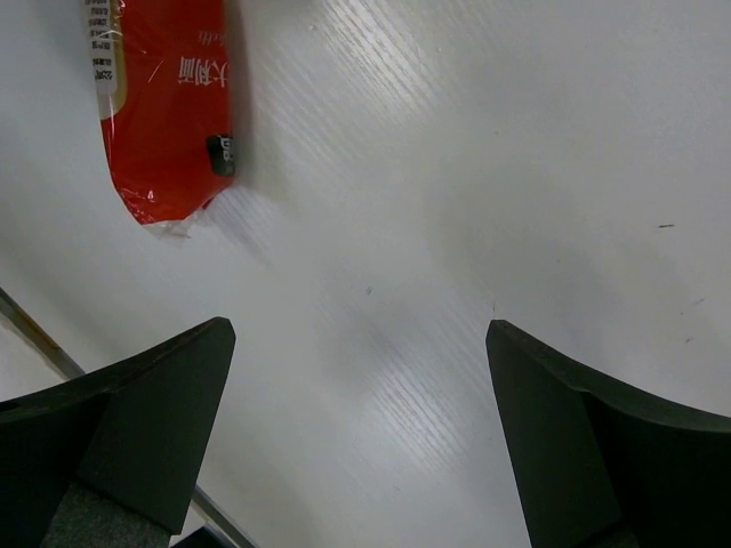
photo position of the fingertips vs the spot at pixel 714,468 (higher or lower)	Higher
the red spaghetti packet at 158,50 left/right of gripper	Left
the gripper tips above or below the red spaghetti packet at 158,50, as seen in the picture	Below
